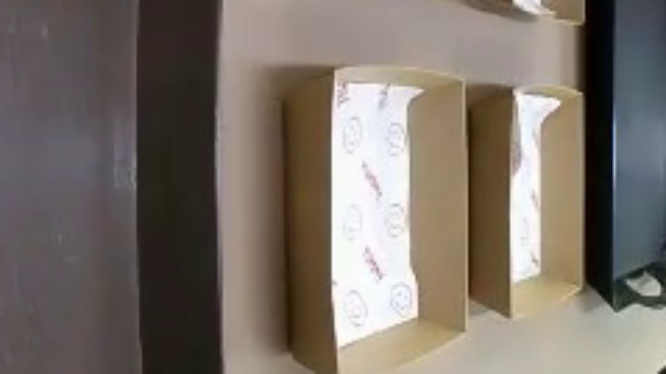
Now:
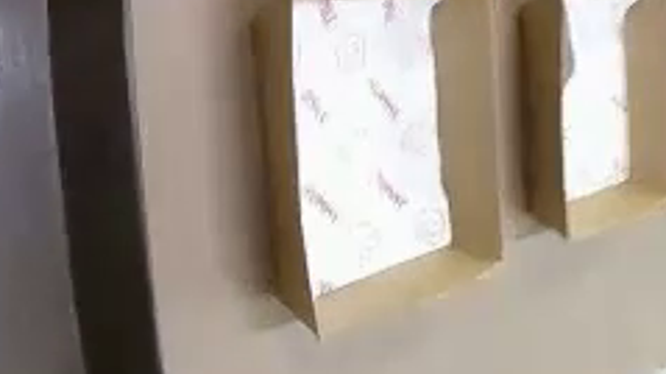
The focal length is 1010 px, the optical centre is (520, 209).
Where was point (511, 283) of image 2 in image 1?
[464, 355]
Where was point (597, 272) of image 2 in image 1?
[523, 352]
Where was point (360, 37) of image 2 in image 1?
[359, 122]
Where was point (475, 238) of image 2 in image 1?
[443, 310]
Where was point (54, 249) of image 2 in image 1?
[129, 288]
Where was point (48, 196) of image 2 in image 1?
[128, 237]
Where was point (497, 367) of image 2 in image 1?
out of view
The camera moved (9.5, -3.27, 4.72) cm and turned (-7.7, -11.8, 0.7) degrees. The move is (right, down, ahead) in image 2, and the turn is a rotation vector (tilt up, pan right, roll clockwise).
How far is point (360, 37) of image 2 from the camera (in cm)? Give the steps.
In image 1: (359, 122)
Lens distortion: small
With the camera's turn undone = (359, 122) rotated by (7.7, 11.8, -0.7) degrees = (566, -15)
Disparity in x = 566 - 360 = 206 px
Pixels from centre = 566 - 520 = 46 px
Depth = (focal length * move right - pixels from centre * move ahead) / disparity = (1010 * 9.5 - 46 * 4.72) / 206 = (9595 - 217.12) / 206 = 9377.88 / 206 = 45.5 cm
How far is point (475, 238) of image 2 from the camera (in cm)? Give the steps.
In image 1: (443, 310)
Lens distortion: small
With the camera's turn undone = (443, 310) rotated by (7.7, 11.8, -0.7) degrees = (653, 173)
Disparity in x = 653 - 475 = 178 px
Pixels from centre = 653 - 520 = 133 px
Depth = (focal length * move right - pixels from centre * move ahead) / disparity = (1010 * 9.5 - 133 * 4.72) / 178 = (9595 - 627.76) / 178 = 8967.24 / 178 = 50.4 cm
